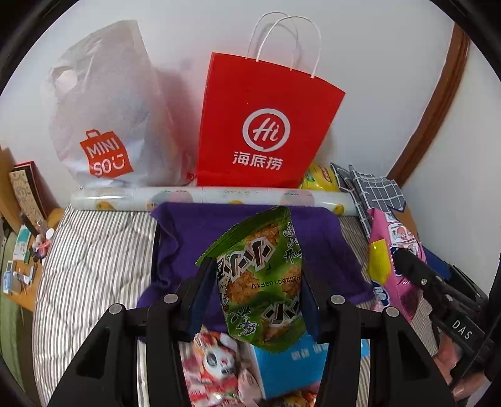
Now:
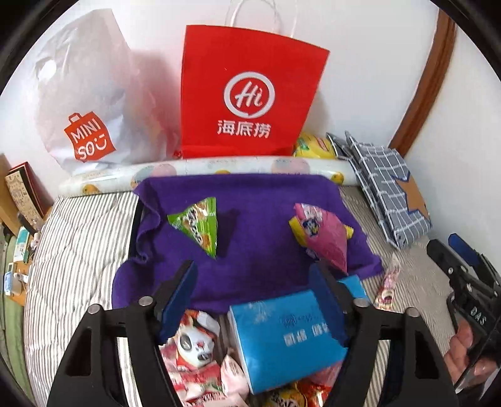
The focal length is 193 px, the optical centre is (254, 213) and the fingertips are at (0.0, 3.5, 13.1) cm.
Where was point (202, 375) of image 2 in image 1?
[223, 385]
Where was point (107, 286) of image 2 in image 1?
[126, 305]
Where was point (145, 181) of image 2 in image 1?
[162, 206]
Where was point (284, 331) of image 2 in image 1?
[291, 349]
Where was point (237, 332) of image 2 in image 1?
[254, 349]
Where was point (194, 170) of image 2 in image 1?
[210, 199]
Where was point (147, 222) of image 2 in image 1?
[165, 246]
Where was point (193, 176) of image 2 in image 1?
[208, 204]
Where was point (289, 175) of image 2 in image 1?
[296, 207]
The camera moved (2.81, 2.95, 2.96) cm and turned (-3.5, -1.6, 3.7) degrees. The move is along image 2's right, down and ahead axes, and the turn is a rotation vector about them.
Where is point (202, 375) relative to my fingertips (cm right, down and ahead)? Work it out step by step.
In image 1: (223, 385)
Lens distortion: too large to triangulate
Estimated depth ≈ 11.8 cm
Right of the camera ≈ -4.4 cm
Down from the camera ≈ 14.0 cm
Offset = (right, down, depth) − fingertips = (-4.4, 14.0, 11.8) − (0.0, 3.5, 13.1) = (-4.4, 10.5, -1.3) cm
Is that point where the fingertips would close? no
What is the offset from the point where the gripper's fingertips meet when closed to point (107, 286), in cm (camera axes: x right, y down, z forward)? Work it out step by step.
In image 1: (126, 305)
Lens distortion: too large to triangulate
Estimated depth ≈ 18.4 cm
Right of the camera ≈ -19.1 cm
Down from the camera ≈ 9.6 cm
Offset = (right, down, depth) − fingertips = (-19.1, 9.6, 18.4) − (0.0, 3.5, 13.1) = (-19.1, 6.1, 5.3) cm
Is that point where the fingertips would close? no
